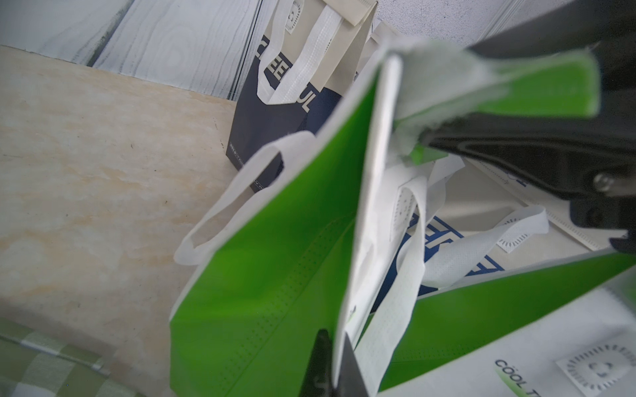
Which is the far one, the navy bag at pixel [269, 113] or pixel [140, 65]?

pixel [140, 65]

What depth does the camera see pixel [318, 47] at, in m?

0.225 metres

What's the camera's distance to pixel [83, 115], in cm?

29.4 centimetres

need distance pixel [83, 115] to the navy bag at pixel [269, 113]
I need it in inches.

9.9 inches

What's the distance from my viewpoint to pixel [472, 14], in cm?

60.7 centimetres

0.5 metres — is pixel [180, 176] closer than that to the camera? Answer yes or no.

yes

